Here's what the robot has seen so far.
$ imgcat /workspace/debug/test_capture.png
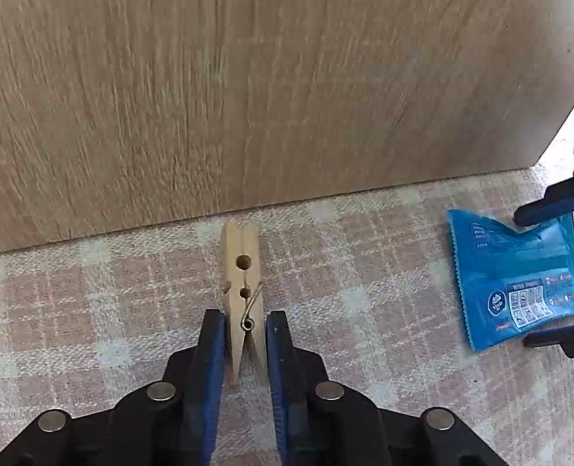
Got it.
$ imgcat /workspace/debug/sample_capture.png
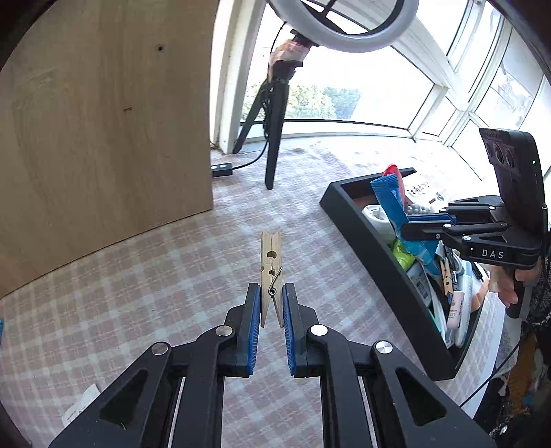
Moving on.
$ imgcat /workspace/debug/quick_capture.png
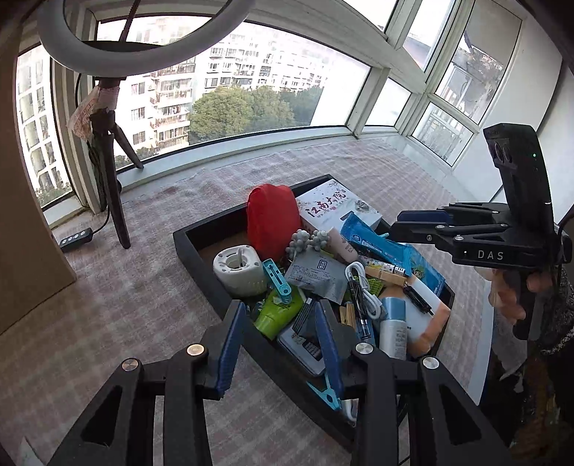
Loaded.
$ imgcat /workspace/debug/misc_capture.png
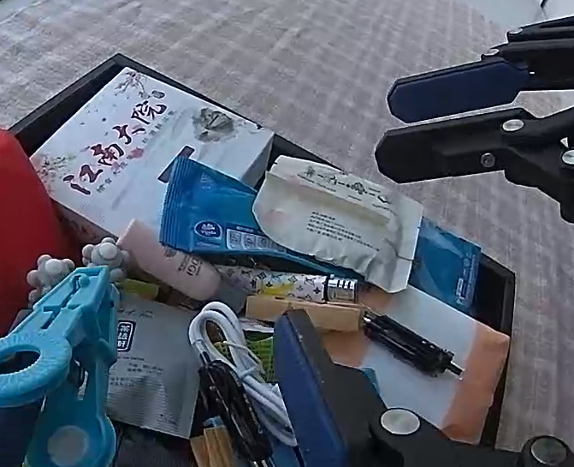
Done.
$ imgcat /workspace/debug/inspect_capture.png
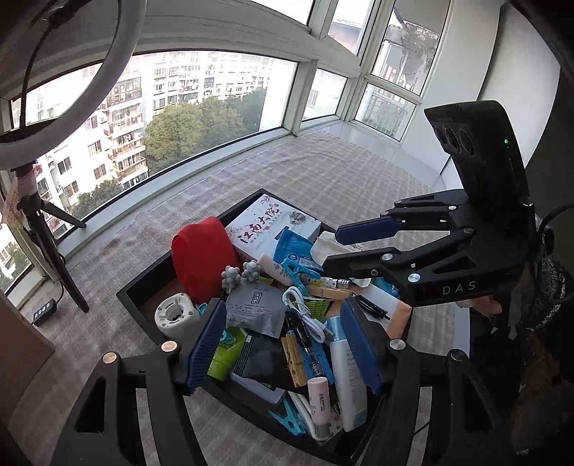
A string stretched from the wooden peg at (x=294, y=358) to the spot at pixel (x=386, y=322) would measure 0.131 metres.
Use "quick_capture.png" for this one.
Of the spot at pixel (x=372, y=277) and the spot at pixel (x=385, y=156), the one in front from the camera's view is the spot at pixel (x=372, y=277).
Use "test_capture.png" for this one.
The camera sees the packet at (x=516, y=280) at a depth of 0.160 metres.
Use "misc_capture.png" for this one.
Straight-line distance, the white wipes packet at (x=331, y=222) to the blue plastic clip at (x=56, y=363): 0.215 metres.
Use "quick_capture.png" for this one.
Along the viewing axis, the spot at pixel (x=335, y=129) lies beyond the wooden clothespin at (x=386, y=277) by 0.499 metres.
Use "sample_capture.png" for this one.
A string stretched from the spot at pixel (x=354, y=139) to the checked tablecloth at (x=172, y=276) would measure 0.542 metres.
